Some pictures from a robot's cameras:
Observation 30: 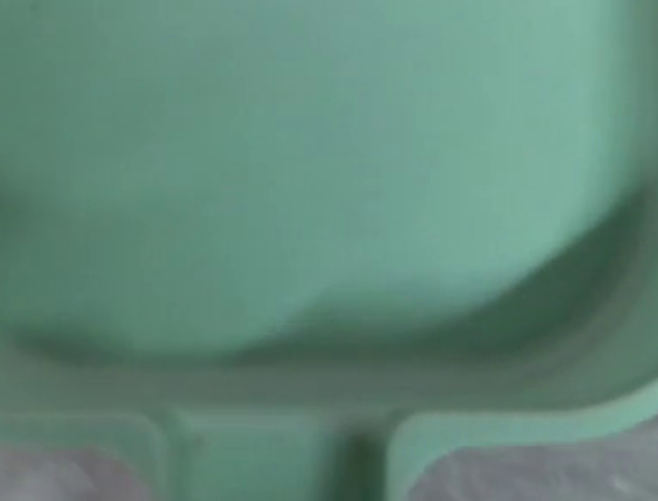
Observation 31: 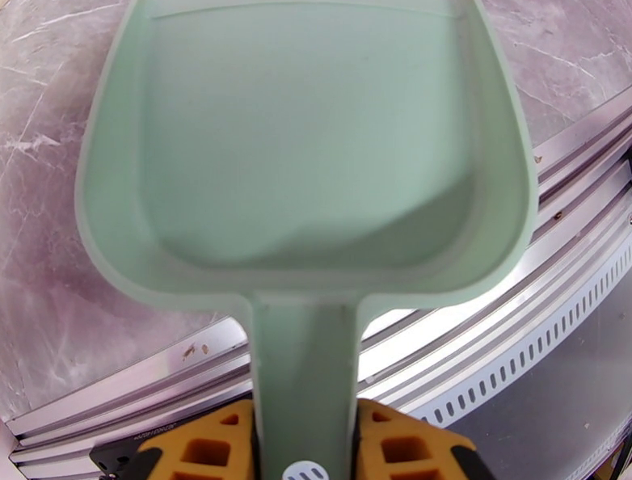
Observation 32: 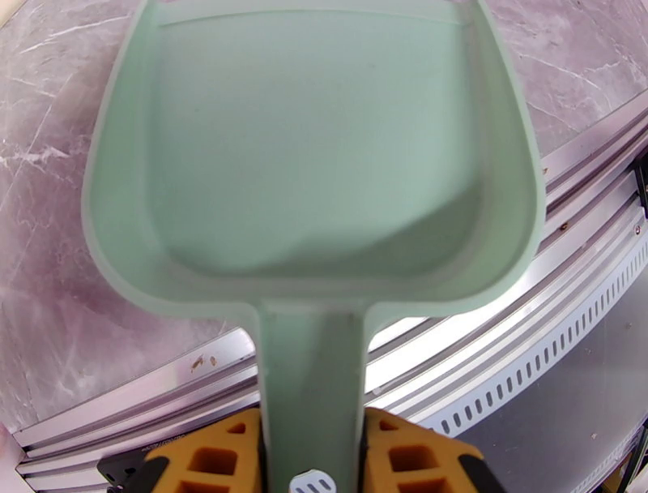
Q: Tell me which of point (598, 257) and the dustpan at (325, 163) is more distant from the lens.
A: point (598, 257)
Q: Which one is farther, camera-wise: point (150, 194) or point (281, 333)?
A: point (150, 194)
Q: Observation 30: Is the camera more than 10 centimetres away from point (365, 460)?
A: no
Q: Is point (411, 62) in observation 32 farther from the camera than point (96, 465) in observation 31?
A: no
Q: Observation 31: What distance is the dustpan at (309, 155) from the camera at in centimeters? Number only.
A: 11.1
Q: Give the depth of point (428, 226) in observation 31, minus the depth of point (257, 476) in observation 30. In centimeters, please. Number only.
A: 3.8
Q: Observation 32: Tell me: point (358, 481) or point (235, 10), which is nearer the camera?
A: point (358, 481)
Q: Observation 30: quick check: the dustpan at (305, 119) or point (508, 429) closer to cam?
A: point (508, 429)
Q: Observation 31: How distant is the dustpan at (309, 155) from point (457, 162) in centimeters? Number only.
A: 5.3
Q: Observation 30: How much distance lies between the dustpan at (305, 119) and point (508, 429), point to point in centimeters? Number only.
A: 6.0
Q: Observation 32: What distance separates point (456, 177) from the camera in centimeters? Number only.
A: 11.1
